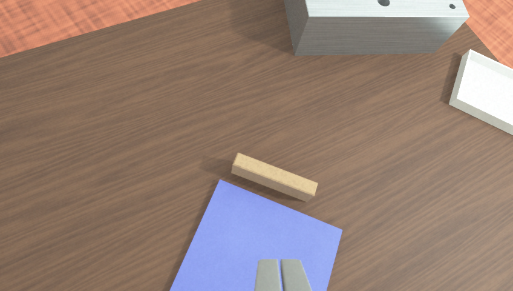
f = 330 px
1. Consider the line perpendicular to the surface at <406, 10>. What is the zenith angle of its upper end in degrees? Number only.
0
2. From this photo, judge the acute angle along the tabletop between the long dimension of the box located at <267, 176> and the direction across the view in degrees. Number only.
20
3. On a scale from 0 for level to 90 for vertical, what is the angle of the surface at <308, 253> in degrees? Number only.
0
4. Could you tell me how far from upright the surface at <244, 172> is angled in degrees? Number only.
1
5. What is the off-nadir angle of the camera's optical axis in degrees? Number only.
23
